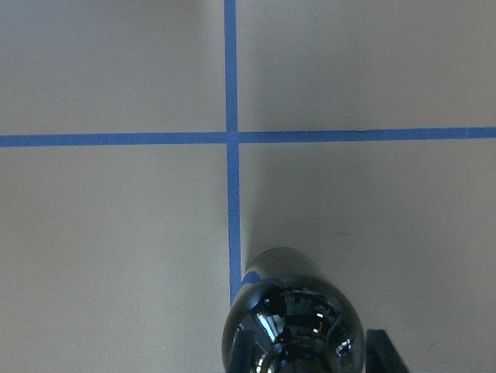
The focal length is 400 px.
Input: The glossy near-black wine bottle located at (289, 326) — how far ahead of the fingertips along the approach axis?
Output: about 1.8 cm
